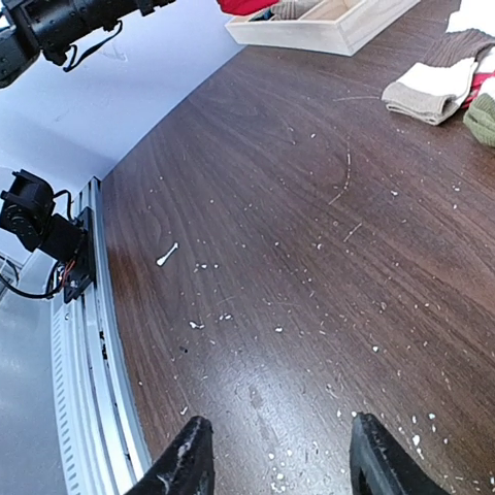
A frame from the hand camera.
To bring the tool in line with the wooden tray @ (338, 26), nudge it right.
The along-axis distance from the fingertips to the wooden tray works out to 360mm.
